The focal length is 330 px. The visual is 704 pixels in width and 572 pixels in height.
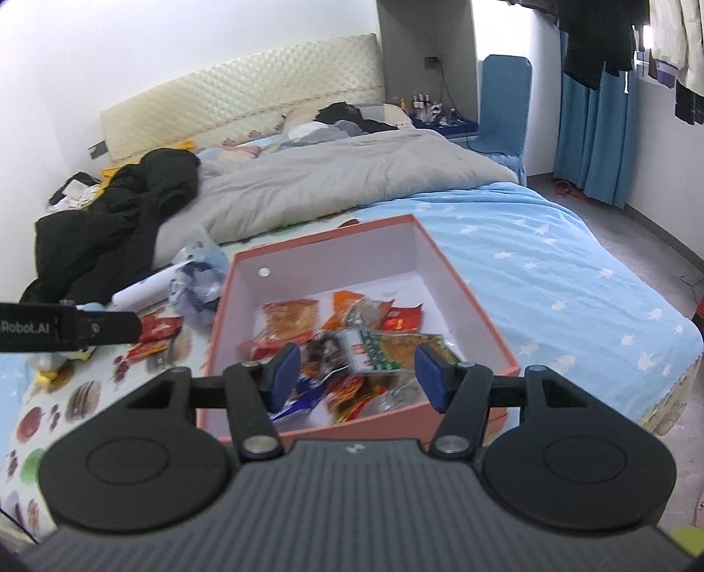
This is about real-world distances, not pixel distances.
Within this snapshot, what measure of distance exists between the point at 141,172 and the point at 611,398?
1.222 metres

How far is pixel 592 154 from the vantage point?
1609 millimetres

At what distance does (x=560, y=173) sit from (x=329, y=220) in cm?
202.6

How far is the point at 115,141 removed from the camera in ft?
4.915

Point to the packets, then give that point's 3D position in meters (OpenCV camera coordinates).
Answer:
(290, 317), at (-0.107, 0.071, 0.513)

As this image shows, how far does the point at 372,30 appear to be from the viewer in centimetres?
162.2

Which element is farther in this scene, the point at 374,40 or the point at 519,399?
the point at 374,40

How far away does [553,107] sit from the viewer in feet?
5.536

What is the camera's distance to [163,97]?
1.471 metres

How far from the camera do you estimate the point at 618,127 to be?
1.331 m

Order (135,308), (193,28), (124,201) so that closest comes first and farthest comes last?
(135,308), (124,201), (193,28)

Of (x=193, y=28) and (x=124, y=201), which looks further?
(x=193, y=28)

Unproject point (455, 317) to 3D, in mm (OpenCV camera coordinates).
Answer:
(131, 59, 415)

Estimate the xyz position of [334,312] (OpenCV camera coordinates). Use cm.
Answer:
(-3.5, 6.2, 50.9)

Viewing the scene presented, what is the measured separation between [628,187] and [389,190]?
1.852 m

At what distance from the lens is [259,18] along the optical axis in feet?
4.684

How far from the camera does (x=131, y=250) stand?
26.80 inches

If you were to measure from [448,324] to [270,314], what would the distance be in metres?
0.281
